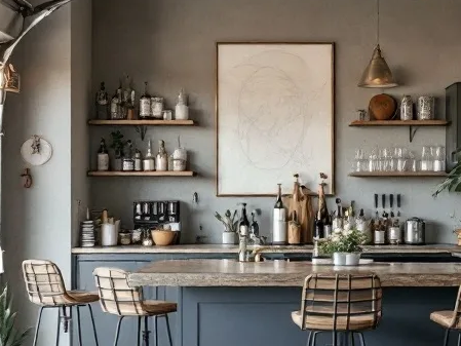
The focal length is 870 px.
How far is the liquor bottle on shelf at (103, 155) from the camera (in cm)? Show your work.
Edge pixels: (103, 139), (103, 171)
True size ≈ 29.3 cm
Size in the image = 171 - 139 = 32 px
Depth = focal length × true size / size in the image = 870 × 29.3 / 32 = 796.6 cm
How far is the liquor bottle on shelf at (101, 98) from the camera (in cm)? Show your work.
Edge pixels: (101, 82), (101, 119)
True size ≈ 33.8 cm
Size in the image = 119 - 82 = 37 px
Depth = focal length × true size / size in the image = 870 × 33.8 / 37 = 794.8 cm
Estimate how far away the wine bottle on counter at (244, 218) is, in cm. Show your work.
Edge pixels: (244, 203), (244, 236)
True size ≈ 30.0 cm
Size in the image = 236 - 203 = 33 px
Depth = focal length × true size / size in the image = 870 × 30.0 / 33 = 790.9 cm
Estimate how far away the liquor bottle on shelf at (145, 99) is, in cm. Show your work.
Edge pixels: (145, 84), (145, 119)
True size ≈ 31.7 cm
Size in the image = 119 - 84 = 35 px
Depth = focal length × true size / size in the image = 870 × 31.7 / 35 = 788.0 cm
